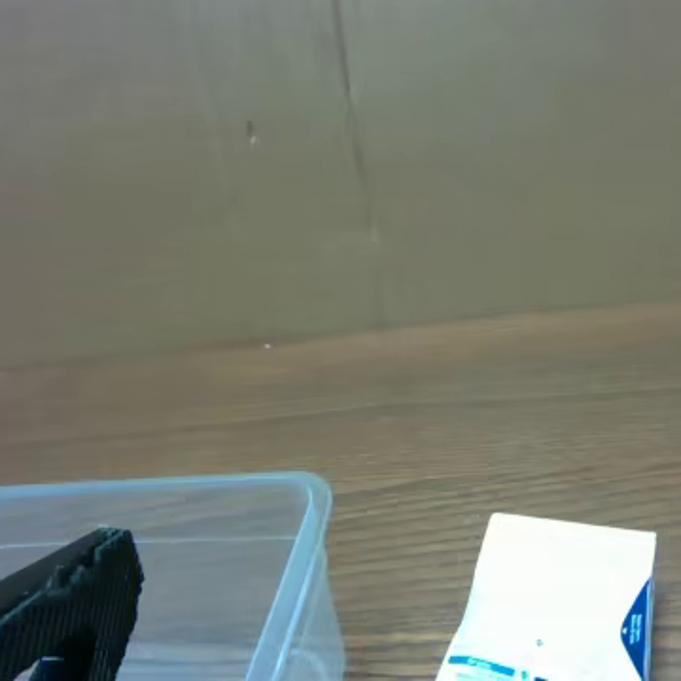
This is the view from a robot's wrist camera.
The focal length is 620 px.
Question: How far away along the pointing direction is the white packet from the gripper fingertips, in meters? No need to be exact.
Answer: 0.11

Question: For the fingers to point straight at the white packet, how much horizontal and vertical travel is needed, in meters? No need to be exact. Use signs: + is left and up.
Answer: [-0.05, -0.14]

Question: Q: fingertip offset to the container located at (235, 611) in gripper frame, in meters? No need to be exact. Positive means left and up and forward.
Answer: [+0.10, -0.19, +0.16]

